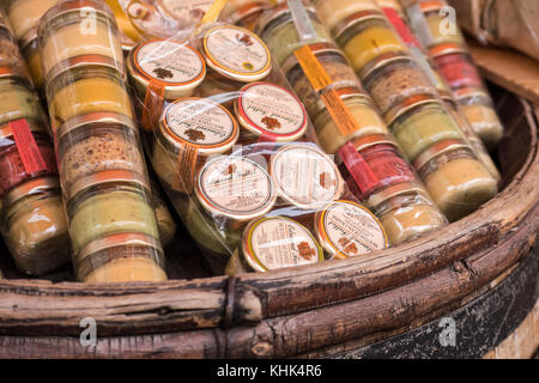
**Question:** What's the overall length of the jar lid at <119, 242>?
**Answer:** I make the jar lid at <119, 242> about 4.9 cm.

**Question:** Could you tell me the width of the jar stack bundle at <244, 156>?
**Answer:** I'd put it at 10.8 cm.

**Question:** From the image, estimate how long the small jar at <228, 204> really is.
**Answer:** I'd say 6.6 cm.

